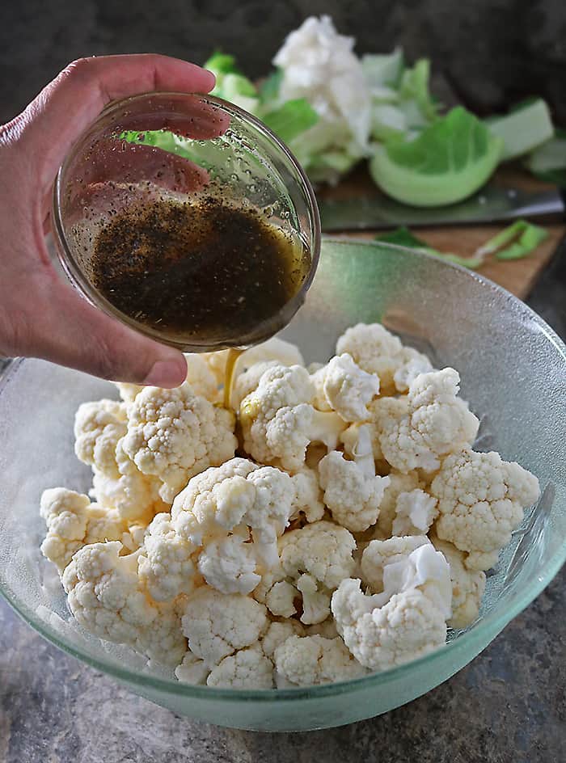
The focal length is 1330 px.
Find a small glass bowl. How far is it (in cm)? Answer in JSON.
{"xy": [181, 173], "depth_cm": 53.5}
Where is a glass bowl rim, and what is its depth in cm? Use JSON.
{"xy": [100, 299], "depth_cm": 49.5}
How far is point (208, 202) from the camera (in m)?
0.532
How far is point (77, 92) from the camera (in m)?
0.532
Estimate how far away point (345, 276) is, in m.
0.632
